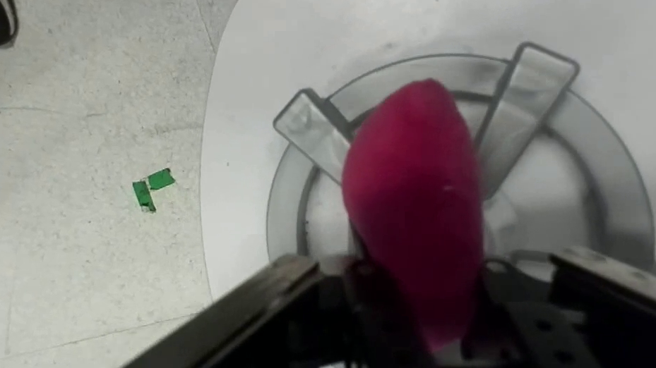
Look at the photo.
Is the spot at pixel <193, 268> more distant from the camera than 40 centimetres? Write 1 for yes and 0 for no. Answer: 1
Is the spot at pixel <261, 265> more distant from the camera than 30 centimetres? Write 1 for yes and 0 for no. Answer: 0
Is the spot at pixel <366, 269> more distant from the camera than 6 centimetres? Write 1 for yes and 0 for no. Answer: 1
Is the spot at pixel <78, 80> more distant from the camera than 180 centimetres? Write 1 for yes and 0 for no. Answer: 0
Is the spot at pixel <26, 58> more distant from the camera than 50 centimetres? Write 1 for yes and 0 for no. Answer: 1
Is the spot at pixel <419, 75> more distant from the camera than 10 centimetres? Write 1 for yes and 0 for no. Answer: 1
